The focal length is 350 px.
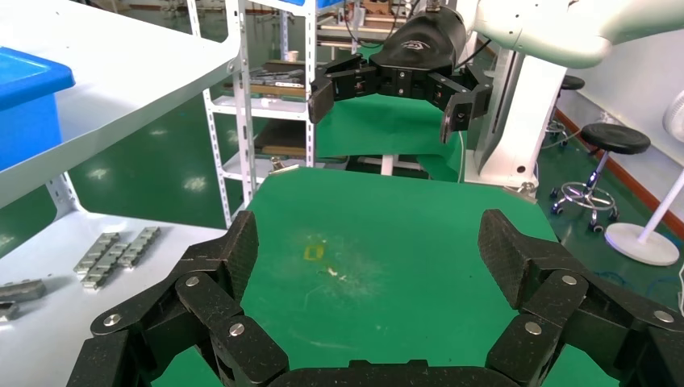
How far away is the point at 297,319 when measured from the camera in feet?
1.59

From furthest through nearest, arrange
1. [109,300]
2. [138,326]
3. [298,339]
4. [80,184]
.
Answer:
[80,184] > [109,300] > [298,339] > [138,326]

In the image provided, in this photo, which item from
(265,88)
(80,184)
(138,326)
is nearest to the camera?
(138,326)

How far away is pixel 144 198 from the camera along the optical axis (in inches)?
84.74

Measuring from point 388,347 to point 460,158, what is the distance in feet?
3.76

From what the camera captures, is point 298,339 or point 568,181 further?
point 568,181

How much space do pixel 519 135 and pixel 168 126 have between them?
107.43 inches

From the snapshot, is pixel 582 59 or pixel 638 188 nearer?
pixel 582 59

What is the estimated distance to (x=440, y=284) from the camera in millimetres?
555

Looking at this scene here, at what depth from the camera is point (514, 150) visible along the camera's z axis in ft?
6.66

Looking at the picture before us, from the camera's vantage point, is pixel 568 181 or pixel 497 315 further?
pixel 568 181

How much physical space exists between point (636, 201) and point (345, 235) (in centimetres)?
288.4

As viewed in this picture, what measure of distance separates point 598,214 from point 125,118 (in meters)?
2.86

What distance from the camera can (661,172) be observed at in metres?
2.41

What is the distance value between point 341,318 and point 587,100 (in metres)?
3.65

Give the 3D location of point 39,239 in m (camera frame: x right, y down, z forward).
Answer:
(-0.673, 0.091, 0.769)

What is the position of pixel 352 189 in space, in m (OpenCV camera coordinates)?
(0.020, -0.018, 0.777)

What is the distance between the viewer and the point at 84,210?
2.819ft

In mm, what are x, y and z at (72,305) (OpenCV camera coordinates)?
(-485, 192, 622)

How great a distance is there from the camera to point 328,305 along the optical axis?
20.07 inches

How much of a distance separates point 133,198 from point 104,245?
1.62 m

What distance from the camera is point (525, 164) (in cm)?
205.3

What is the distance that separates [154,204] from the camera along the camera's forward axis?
210.7 centimetres
